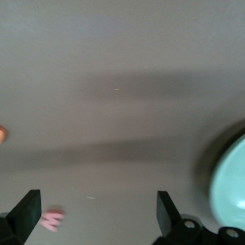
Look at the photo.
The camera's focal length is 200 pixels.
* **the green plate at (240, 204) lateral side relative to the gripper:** right
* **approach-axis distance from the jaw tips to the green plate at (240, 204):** 13.0 cm
